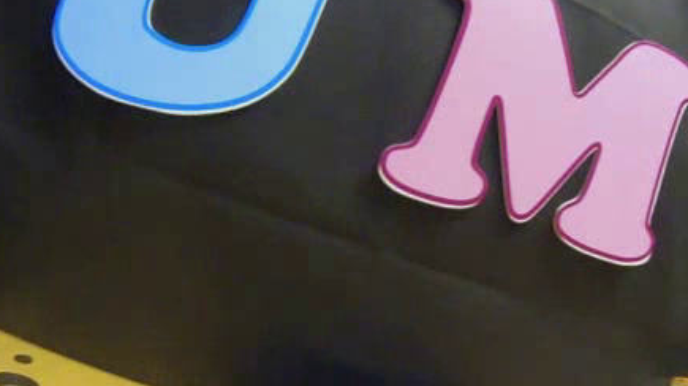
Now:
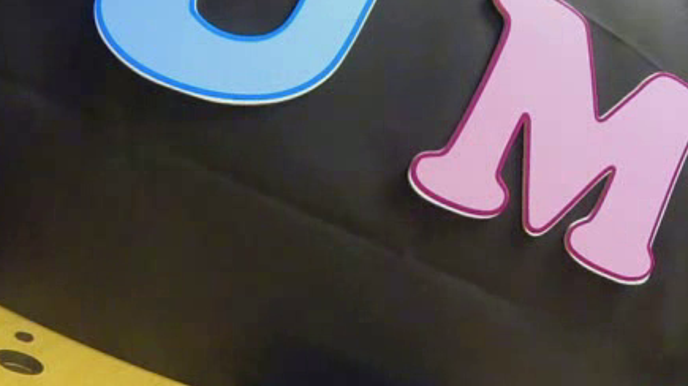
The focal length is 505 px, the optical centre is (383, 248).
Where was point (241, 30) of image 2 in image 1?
[195, 41]
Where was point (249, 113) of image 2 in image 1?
[212, 122]
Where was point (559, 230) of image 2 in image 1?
[546, 214]
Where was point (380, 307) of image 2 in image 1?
[367, 308]
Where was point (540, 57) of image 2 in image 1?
[507, 37]
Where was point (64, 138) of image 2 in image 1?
[40, 163]
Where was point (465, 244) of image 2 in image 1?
[449, 236]
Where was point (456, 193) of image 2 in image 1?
[431, 185]
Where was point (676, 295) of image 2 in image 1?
[683, 273]
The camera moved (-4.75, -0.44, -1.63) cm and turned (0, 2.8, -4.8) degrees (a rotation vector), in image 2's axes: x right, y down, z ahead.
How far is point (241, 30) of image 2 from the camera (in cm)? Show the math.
Match in image 1: (195, 41)
Lens distortion: too large to triangulate
Depth by eye ≈ 47.0 cm
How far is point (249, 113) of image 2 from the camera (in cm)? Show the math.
Match in image 1: (212, 122)
Lens distortion: too large to triangulate
Depth by eye ≈ 50.0 cm
